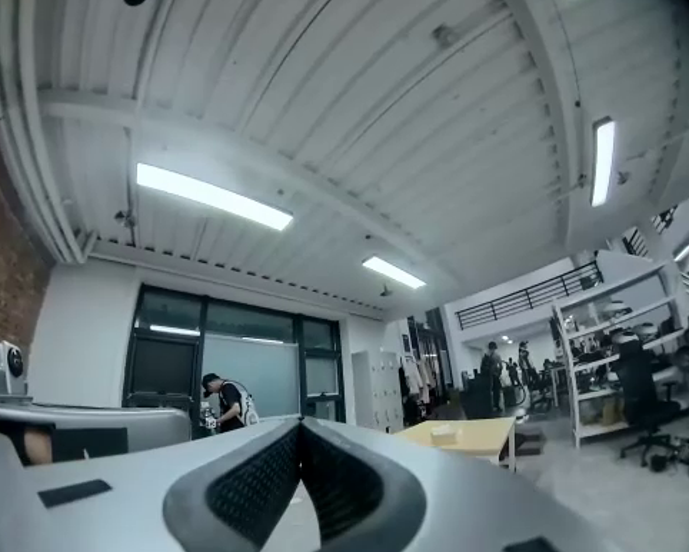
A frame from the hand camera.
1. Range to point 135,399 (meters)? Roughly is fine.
1.54 meters.
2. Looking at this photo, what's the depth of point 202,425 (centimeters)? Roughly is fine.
196 centimeters.
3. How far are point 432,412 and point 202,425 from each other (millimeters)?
4831 millimeters.
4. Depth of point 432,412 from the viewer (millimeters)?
4441 millimeters.
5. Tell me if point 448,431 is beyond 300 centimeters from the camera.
Nope.
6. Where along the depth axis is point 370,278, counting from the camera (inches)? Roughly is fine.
140 inches.
